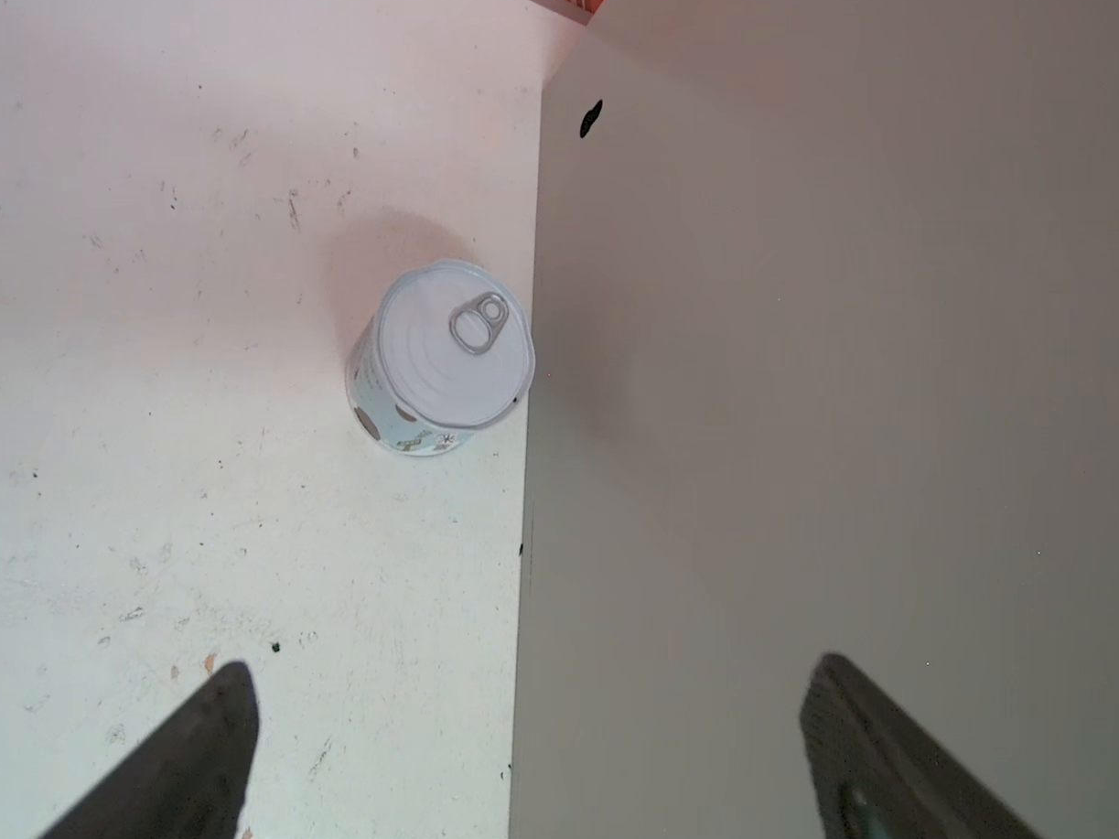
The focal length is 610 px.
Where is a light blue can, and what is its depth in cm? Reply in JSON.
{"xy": [446, 353], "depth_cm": 26.8}
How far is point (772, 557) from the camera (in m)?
0.177
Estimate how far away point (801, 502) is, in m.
0.172
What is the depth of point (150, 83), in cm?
30.7
